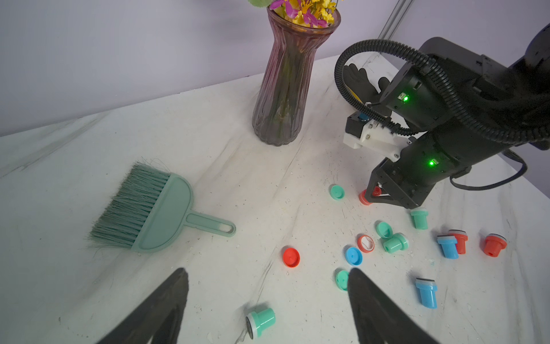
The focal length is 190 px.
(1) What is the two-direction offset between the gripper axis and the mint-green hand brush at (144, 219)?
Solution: 7.5 inches to the left, then 4.1 inches down
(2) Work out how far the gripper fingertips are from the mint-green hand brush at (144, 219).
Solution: 10.7 inches
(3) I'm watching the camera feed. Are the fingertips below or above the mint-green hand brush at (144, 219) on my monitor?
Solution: below
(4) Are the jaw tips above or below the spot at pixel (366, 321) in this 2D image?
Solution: above
